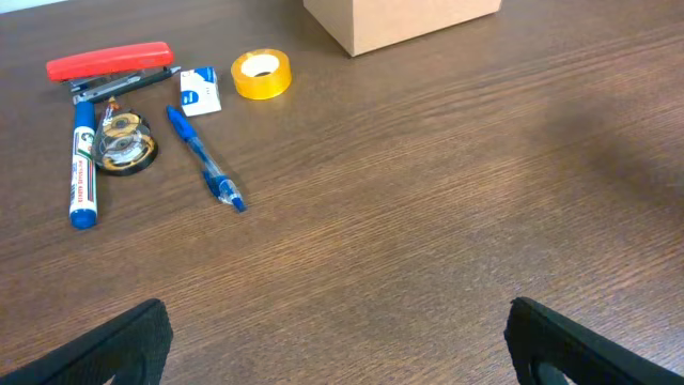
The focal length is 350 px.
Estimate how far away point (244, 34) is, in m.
0.394
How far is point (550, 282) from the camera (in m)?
0.211
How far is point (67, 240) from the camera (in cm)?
24.1
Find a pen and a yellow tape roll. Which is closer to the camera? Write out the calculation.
Pen: pixel (221, 186), depth ≈ 25.4 cm
Yellow tape roll: pixel (262, 74), depth ≈ 31.9 cm
Depths: 25.4 < 31.9
Closer: pen
